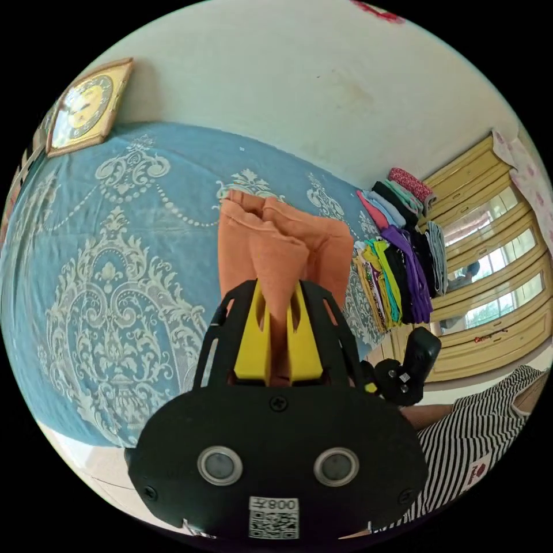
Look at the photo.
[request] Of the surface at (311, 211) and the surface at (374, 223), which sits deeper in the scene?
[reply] surface at (374, 223)
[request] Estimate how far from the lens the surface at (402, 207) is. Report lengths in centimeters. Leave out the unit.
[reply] 94.0
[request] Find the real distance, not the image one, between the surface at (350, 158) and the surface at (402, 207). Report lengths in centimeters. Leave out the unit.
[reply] 53.2
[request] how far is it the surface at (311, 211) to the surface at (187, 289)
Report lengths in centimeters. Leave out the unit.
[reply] 60.8
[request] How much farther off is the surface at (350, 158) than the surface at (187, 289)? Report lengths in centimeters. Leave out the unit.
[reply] 57.3
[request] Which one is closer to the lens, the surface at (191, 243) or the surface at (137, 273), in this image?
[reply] surface at (137, 273)
